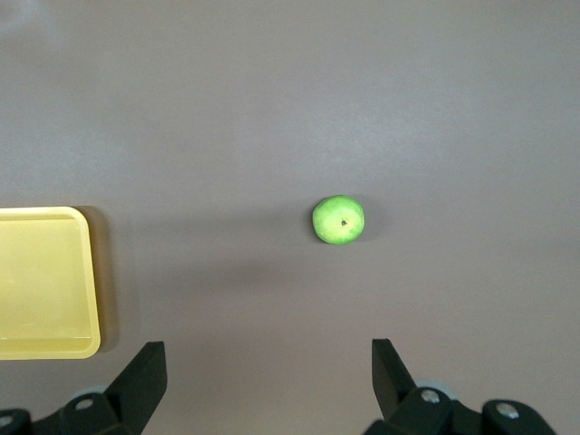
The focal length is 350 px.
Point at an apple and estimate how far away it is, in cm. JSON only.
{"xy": [339, 215], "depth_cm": 50.9}
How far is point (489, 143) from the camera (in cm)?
54.8
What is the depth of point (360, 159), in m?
0.56
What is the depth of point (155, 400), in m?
0.14
